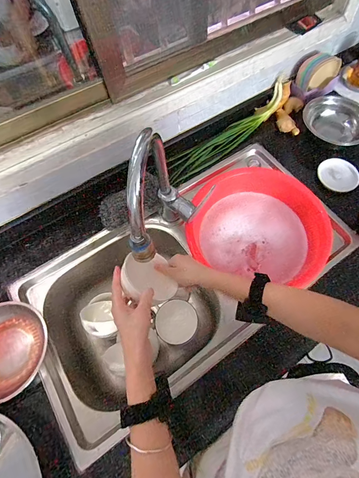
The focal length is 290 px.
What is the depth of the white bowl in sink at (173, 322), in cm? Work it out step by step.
Endpoints: (176, 299), (176, 345)
Physical span ≈ 12.4 cm
Span in pixels = 345 - 299 = 46 px
Depth = focal length × physical span / span in pixels = 290 × 12.4 / 46 = 78.2 cm
